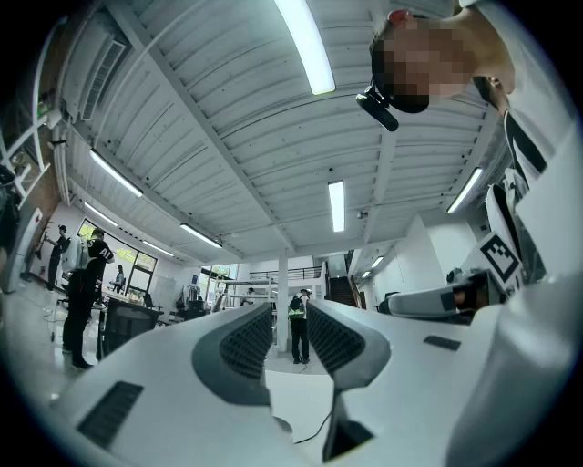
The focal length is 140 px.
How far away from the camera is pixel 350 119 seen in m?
1.275

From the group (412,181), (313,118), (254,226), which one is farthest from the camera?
(254,226)

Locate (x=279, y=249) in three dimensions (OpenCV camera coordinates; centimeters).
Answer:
(-39.1, 49.0, 434.7)

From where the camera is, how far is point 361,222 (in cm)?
315.9

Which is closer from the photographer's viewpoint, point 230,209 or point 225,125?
point 225,125

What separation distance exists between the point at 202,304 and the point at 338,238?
356.2 cm

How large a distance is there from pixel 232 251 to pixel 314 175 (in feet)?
11.108

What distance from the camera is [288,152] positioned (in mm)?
1699

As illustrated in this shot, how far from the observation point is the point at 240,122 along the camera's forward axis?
130.3 centimetres

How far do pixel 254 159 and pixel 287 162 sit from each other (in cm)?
46.5

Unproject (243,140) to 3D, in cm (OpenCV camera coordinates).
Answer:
(-60.9, -118.9, 150.8)

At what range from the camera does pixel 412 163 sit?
1684mm

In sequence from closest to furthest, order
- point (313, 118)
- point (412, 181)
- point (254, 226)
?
point (313, 118) → point (412, 181) → point (254, 226)

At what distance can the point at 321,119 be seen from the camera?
4.286ft

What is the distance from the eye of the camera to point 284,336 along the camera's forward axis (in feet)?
10.161

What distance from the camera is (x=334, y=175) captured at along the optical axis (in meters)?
2.021

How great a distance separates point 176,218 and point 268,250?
9.080 feet

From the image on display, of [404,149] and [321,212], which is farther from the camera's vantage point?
[321,212]

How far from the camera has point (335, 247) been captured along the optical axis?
3.969 meters

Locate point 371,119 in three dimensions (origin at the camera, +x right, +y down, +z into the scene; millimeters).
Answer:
(967, -1388, 1247)

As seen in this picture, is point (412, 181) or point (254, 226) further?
point (254, 226)

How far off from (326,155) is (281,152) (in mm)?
615

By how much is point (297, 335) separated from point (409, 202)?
12.299 ft
